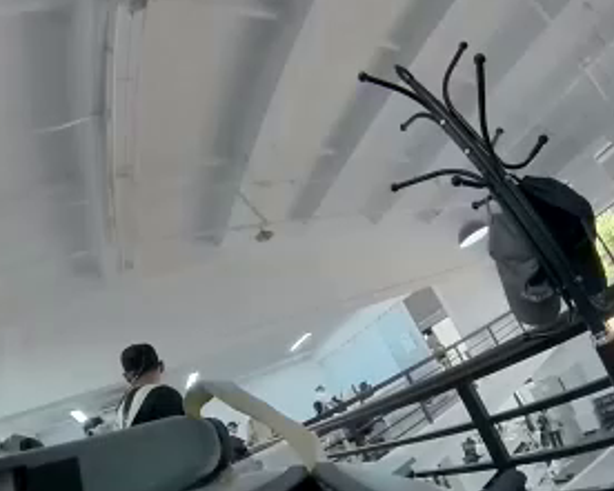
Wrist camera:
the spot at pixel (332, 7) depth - 97.7 in
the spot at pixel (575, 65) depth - 135.8 in
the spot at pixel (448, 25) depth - 116.2 in
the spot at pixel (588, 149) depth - 188.3 in
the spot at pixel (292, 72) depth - 111.7 in
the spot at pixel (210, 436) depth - 4.6 in
